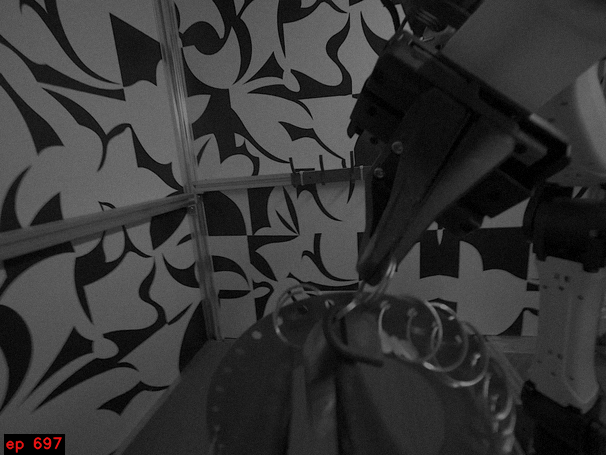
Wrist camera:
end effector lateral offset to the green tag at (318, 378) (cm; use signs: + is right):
0.3
